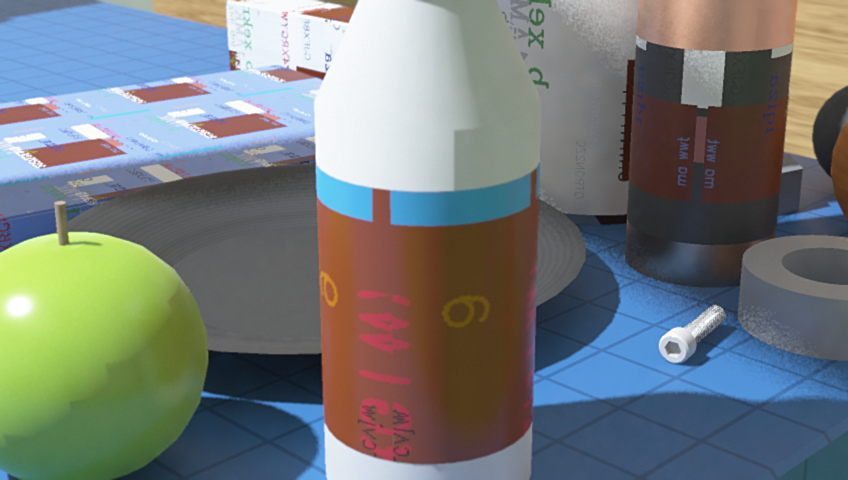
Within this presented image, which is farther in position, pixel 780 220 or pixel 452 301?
pixel 780 220

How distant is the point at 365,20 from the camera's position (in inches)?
11.03

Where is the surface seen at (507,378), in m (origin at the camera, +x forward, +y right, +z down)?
(0.299, 0.019, 0.031)

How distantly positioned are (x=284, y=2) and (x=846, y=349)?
0.417 meters

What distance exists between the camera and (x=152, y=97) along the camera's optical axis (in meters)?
0.629

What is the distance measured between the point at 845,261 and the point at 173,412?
224mm

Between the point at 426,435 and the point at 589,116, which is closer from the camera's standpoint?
the point at 426,435

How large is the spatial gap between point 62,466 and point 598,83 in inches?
9.85

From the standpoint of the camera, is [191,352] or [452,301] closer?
[452,301]

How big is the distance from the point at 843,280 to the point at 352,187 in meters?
0.204

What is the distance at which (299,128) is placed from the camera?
1.888 feet

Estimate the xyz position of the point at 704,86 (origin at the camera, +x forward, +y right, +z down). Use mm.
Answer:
(416, 88, -48)

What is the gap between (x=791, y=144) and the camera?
96.0cm

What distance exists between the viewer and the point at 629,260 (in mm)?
456

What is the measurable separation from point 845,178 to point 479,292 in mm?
217

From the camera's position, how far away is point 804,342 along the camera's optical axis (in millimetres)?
387

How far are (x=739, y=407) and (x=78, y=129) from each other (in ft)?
1.096

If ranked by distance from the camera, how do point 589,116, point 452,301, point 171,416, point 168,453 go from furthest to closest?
point 589,116 > point 168,453 > point 171,416 > point 452,301

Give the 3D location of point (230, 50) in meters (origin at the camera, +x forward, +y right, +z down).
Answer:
(0.727, -0.106, -0.104)

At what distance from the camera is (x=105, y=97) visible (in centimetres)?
62.9

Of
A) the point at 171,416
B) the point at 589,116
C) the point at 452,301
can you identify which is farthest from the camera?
the point at 589,116

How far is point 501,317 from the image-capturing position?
0.959 feet

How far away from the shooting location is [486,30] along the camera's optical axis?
278 mm
